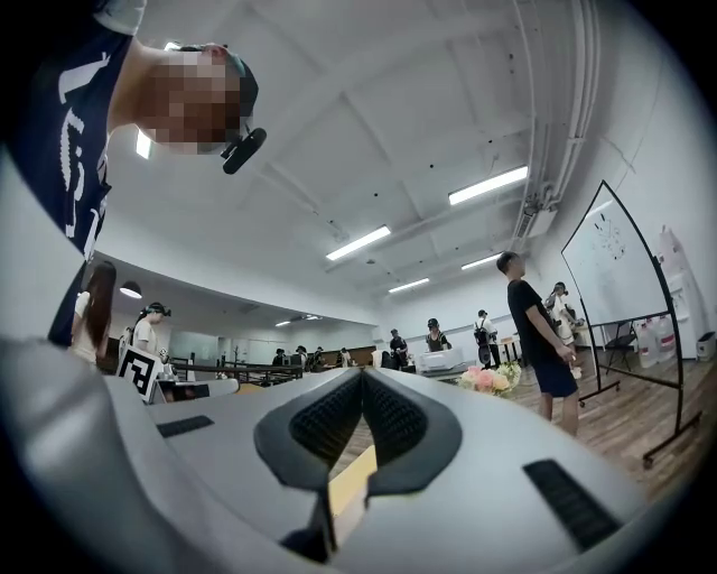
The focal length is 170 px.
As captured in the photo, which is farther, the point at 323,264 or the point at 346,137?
the point at 323,264

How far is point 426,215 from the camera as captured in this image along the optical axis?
3524mm

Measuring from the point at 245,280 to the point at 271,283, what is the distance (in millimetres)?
574

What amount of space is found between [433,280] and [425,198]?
334.6 cm

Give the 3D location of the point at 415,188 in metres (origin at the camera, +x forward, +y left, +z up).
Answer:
(2.896, -1.002, 1.828)

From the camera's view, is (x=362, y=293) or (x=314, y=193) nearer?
(x=314, y=193)

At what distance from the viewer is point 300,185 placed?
2.636 metres

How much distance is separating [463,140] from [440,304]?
16.244 feet

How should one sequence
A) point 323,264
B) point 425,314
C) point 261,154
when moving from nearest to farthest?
point 261,154, point 323,264, point 425,314

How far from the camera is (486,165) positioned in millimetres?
2325

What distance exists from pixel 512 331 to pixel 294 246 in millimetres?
6853

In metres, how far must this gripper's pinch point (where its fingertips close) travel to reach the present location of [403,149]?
3.115

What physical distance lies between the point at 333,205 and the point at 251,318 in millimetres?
5919

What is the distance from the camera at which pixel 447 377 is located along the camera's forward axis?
181.9 centimetres

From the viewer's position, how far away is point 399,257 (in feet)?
15.908

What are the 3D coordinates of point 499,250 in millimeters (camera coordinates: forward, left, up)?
(4201, -4070, 1029)

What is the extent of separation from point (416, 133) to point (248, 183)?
288.6 centimetres

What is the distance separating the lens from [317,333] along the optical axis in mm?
6669

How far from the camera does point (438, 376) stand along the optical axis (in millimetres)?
1937

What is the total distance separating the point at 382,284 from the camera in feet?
19.827

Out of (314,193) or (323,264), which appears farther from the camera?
(323,264)

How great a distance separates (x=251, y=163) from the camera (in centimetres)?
209.2

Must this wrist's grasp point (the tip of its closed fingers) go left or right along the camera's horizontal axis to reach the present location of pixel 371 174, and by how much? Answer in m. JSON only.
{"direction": "right", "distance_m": 0.164}

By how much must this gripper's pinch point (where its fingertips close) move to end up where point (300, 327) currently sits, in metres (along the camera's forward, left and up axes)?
(6.493, 2.505, -1.698)

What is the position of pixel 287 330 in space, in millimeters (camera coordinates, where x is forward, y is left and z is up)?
(6331, 2988, -1799)

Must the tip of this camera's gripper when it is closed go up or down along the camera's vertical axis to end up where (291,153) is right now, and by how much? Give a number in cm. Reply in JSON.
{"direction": "up", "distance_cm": 208.8}

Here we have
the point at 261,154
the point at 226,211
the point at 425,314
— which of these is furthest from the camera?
the point at 425,314
